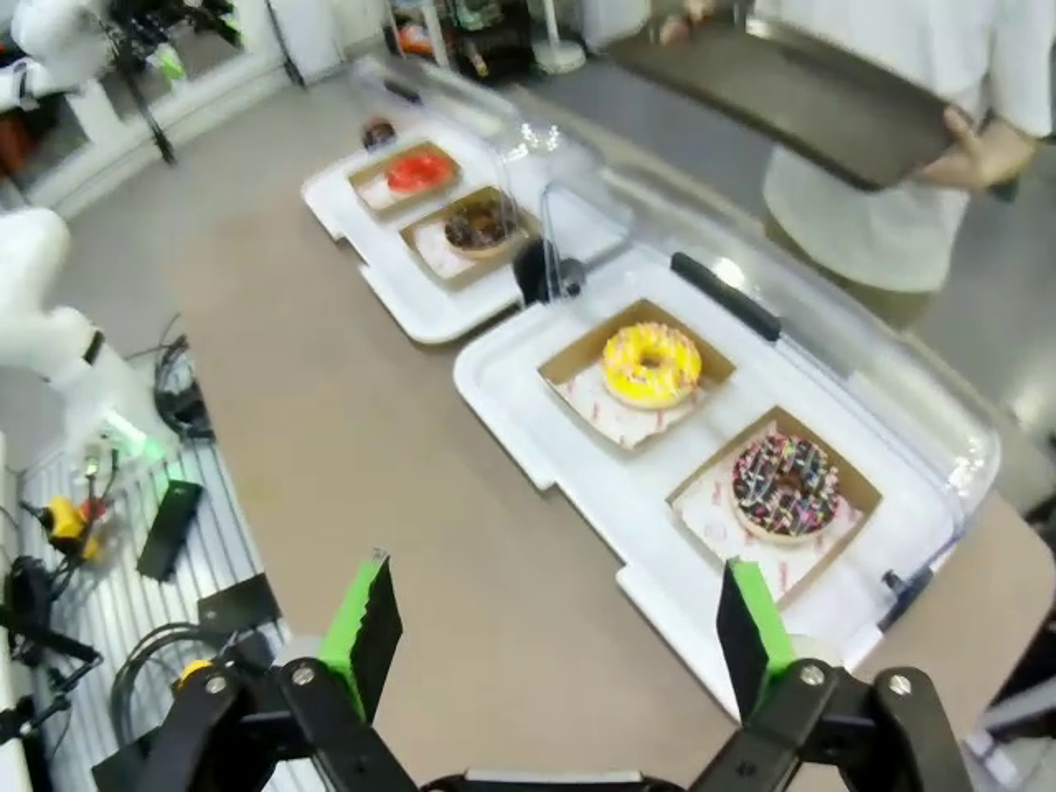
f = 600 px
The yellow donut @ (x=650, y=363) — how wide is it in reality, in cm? Probably around 9.1 cm.
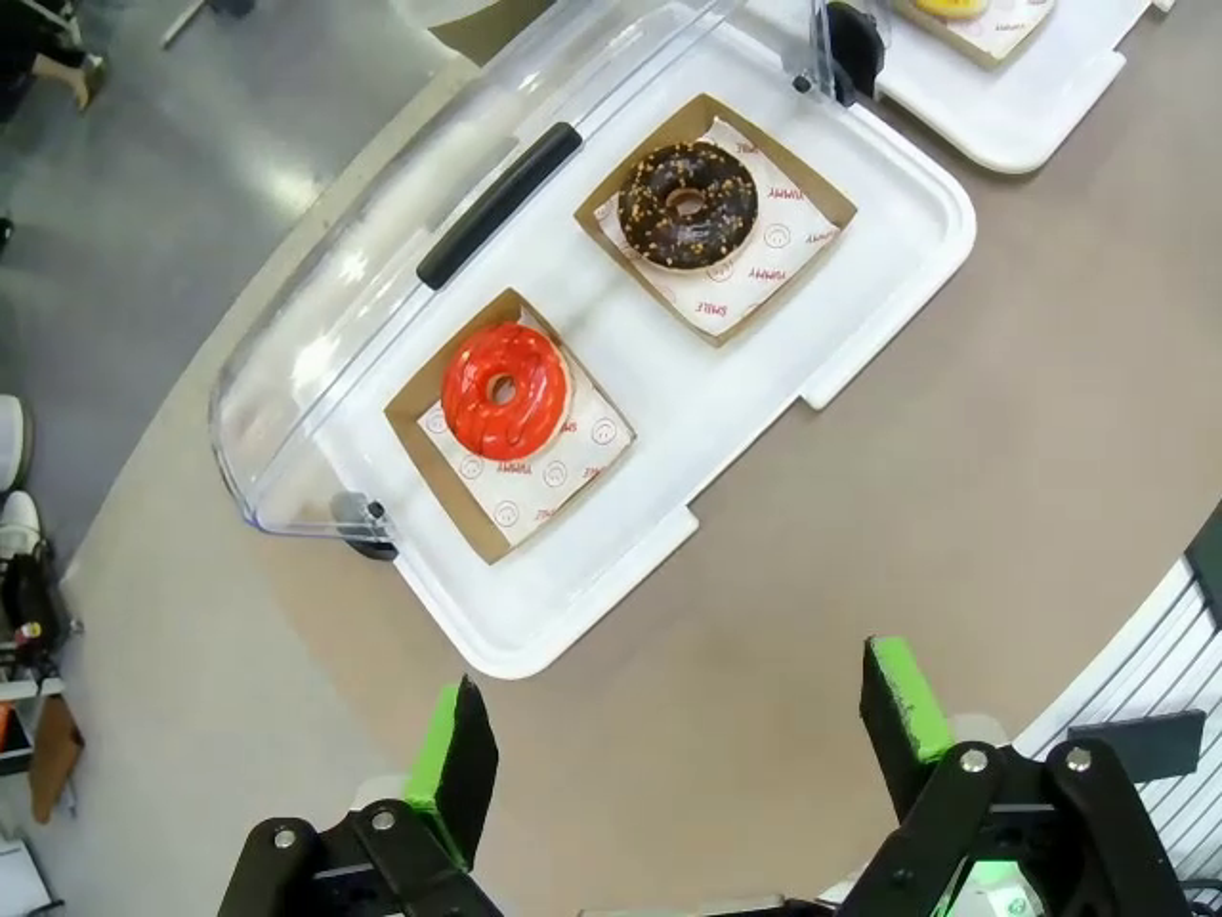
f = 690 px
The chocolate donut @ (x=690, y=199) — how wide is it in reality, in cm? Probably around 9.1 cm.
